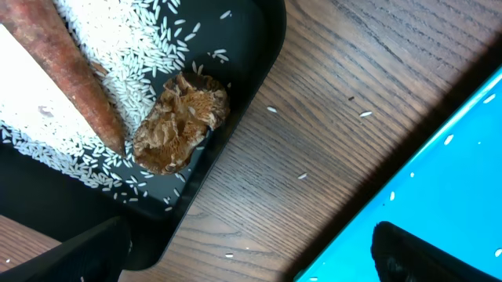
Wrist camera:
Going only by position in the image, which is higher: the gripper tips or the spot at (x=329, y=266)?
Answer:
the gripper tips
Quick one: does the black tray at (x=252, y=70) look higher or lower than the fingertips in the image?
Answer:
higher
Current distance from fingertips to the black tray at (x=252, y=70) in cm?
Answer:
roughly 9.1 cm
